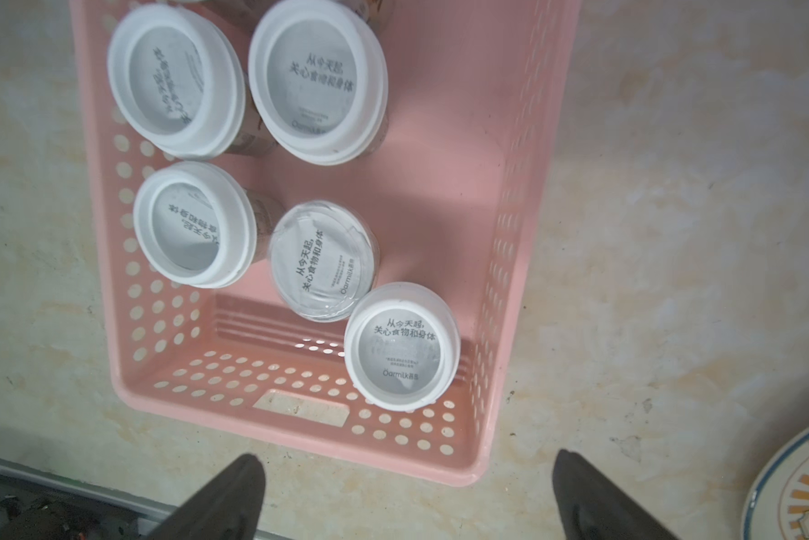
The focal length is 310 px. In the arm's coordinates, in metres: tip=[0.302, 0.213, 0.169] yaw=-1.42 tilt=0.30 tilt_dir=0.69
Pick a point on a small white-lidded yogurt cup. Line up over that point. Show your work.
Small white-lidded yogurt cup: pixel (402, 340)
Where the gripper would land: (435, 347)
Error right in the picture ~ -0.019 m
Error up in the picture ~ 0.003 m
Picture right, in the arm's axes = (cos(yaw), sin(yaw)) = (cos(-1.42), sin(-1.42)) = (0.150, -0.989)
Picture up, in the arm's axes = (-sin(yaw), cos(yaw)) = (0.989, 0.150)
Move = error right * picture right + error up * picture up = -0.019 * (0.150, -0.989) + 0.003 * (0.989, 0.150) = (0.000, 0.019) m
New position = tip + move = (0.302, 0.213) + (0.000, 0.019) = (0.302, 0.232) m
Length of the move = sqrt(0.000**2 + 0.019**2) = 0.019 m
Lined up before moving (within 0.02 m)? 0.019 < 0.02, so yes
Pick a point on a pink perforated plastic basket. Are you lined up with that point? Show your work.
Pink perforated plastic basket: pixel (444, 194)
Where the gripper would land: (435, 347)
Error right in the picture ~ -0.001 m
Error up in the picture ~ 0.082 m
Picture right, in the arm's axes = (cos(yaw), sin(yaw)) = (cos(-1.42), sin(-1.42)) = (0.150, -0.989)
Picture up, in the arm's axes = (-sin(yaw), cos(yaw)) = (0.989, 0.150)
Move = error right * picture right + error up * picture up = -0.001 * (0.150, -0.989) + 0.082 * (0.989, 0.150) = (0.081, 0.013) m
New position = tip + move = (0.302, 0.213) + (0.081, 0.013) = (0.383, 0.226) m
Length of the move = sqrt(0.081**2 + 0.013**2) = 0.082 m
Lined up (within 0.02 m)? 0.082 >= 0.02, so no
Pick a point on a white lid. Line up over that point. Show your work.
White lid: pixel (314, 46)
Where the gripper would land: (435, 347)
Error right in the picture ~ -0.062 m
Error up in the picture ~ 0.144 m
Picture right, in the arm's axes = (cos(yaw), sin(yaw)) = (cos(-1.42), sin(-1.42)) = (0.150, -0.989)
Picture up, in the arm's axes = (-sin(yaw), cos(yaw)) = (0.989, 0.150)
Move = error right * picture right + error up * picture up = -0.062 * (0.150, -0.989) + 0.144 * (0.989, 0.150) = (0.133, 0.083) m
New position = tip + move = (0.302, 0.213) + (0.133, 0.083) = (0.435, 0.296) m
Length of the move = sqrt(0.133**2 + 0.083**2) = 0.157 m
Lined up before moving (within 0.02 m)? 0.157 >= 0.02, so no
